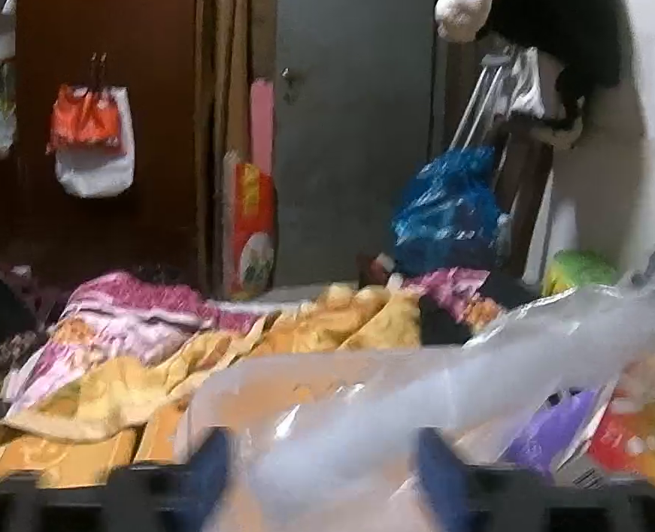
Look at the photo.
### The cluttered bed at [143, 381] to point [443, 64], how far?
224.1 centimetres

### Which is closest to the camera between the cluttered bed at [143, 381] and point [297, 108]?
The cluttered bed at [143, 381]

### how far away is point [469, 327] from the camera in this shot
111.9 centimetres

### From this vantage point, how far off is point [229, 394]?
23.2 centimetres

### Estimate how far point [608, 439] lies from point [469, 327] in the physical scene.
95.8 centimetres

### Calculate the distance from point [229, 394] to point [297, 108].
242.2 centimetres

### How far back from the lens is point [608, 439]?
18.1 centimetres

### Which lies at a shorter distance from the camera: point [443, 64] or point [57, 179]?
Point [57, 179]

